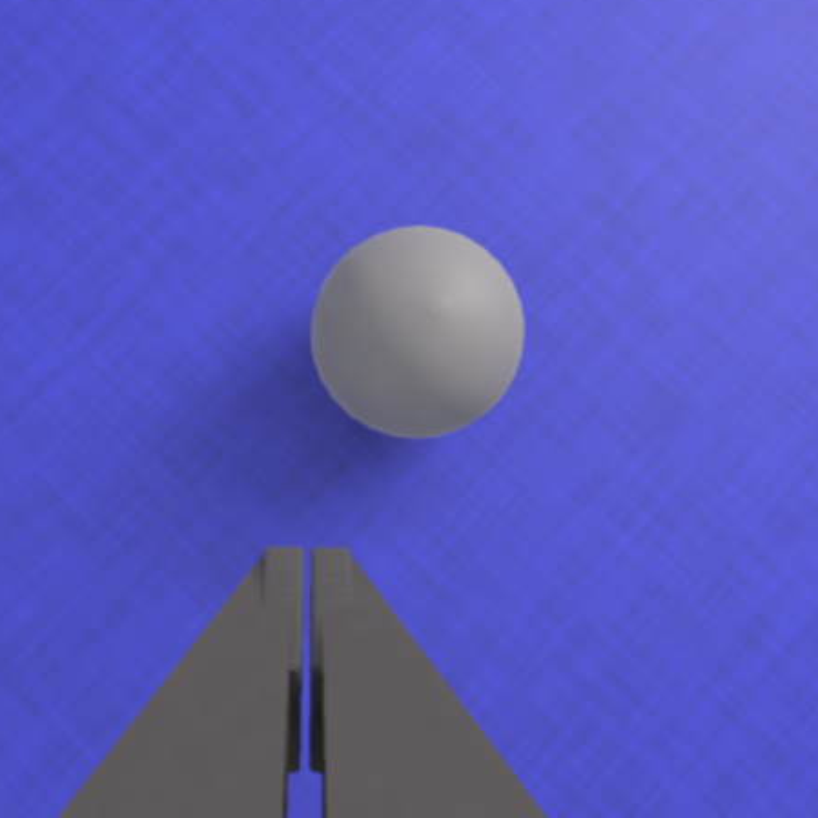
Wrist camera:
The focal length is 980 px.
- How far must the jaws travel forward to reach the level of the ball near [418, 332]?
a. 0.193 m
b. 0.358 m
c. 0.056 m
d. 0.104 m
- d.
- How much should the hand move up or down, in its own frame, to line up with the ball near [418, 332]?
- Up 0.005 m.
- Find how much the point at [807, 720] is above or below the end effector axis, per the wrist camera.
a. up 0.112 m
b. down 0.112 m
- b.
